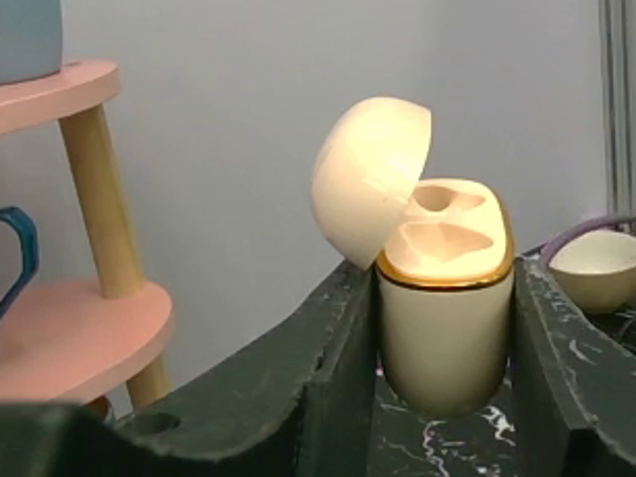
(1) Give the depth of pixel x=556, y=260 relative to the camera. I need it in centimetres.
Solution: Around 87.3cm
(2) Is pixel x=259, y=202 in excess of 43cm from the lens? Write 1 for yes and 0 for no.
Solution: 1
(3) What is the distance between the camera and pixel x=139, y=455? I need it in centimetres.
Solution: Around 4.4cm
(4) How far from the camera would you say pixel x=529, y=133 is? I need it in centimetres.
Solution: Around 99.1cm
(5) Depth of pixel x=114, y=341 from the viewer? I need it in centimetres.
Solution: Around 55.0cm
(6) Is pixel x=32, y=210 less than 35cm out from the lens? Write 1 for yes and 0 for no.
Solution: 0
